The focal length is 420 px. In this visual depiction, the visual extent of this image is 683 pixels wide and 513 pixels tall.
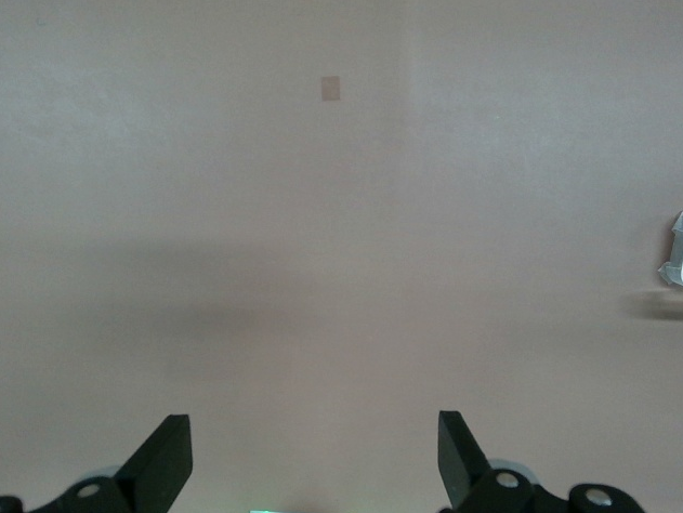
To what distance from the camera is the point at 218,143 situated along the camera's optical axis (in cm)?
55.4

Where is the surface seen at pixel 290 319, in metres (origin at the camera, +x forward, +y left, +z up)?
(0.596, 0.072, -0.090)

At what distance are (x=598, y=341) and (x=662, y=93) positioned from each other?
340 millimetres

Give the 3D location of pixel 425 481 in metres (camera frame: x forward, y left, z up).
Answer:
(0.641, -0.131, -0.349)

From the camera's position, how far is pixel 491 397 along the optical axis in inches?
24.20

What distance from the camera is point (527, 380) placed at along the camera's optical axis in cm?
60.9

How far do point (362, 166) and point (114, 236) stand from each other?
354 millimetres

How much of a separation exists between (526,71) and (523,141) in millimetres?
85

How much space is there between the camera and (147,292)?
1.941 ft

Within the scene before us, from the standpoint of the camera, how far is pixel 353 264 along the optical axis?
1.905 ft

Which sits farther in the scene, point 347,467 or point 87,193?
point 347,467

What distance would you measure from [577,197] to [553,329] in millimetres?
188

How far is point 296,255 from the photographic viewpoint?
579 millimetres

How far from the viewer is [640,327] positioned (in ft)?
1.945

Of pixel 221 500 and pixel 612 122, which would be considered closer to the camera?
pixel 612 122

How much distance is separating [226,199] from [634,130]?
546 mm

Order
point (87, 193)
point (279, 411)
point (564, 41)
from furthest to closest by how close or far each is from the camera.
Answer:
point (279, 411), point (87, 193), point (564, 41)

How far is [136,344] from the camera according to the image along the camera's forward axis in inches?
23.85

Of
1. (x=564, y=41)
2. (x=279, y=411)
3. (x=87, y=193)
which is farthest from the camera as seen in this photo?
(x=279, y=411)

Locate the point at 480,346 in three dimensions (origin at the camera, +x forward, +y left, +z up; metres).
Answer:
(0.601, -0.200, -0.130)

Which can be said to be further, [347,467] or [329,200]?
[347,467]

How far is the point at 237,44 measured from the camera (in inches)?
20.89

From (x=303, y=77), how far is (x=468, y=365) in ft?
1.498
